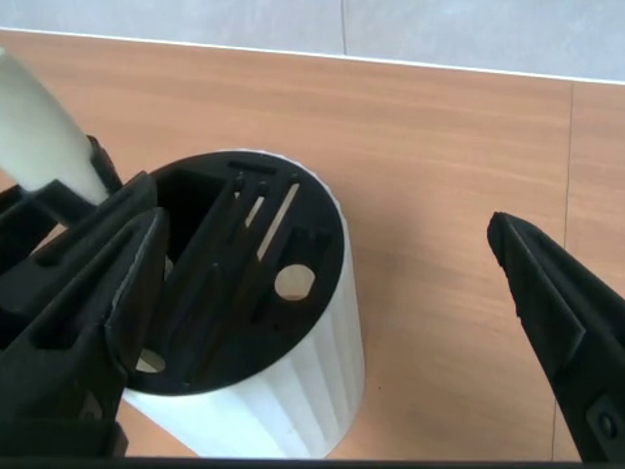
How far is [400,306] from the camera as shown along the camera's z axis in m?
0.41

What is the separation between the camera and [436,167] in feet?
1.72

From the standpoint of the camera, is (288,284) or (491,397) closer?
(288,284)

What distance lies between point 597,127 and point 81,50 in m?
0.88

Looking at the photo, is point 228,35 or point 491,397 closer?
point 491,397

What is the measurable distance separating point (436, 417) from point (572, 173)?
0.33m

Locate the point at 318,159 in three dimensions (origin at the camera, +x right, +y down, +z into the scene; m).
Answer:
(0.007, -0.098, 0.560)

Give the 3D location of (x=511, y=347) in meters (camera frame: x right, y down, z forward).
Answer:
(0.171, 0.098, 0.371)

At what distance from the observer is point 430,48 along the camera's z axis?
58.7cm

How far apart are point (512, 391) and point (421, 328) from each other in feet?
0.28

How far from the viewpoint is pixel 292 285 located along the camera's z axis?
0.675 ft

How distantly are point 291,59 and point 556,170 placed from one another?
41.3cm

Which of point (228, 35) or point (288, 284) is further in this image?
point (228, 35)

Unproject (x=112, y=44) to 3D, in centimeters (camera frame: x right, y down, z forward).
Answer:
(-38.3, -36.3, 79.8)

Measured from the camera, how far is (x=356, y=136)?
1.900ft

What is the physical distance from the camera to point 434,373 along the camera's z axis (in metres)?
0.36

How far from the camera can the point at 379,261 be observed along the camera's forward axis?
445 millimetres

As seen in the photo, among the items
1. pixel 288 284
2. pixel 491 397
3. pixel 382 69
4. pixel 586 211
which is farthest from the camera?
pixel 382 69

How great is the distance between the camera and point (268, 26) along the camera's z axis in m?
0.66

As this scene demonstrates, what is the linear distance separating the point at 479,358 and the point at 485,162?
25.6 centimetres

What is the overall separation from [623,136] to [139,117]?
0.67 metres

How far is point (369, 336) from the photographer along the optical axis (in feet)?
1.29

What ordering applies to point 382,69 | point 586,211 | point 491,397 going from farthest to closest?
point 382,69 → point 586,211 → point 491,397
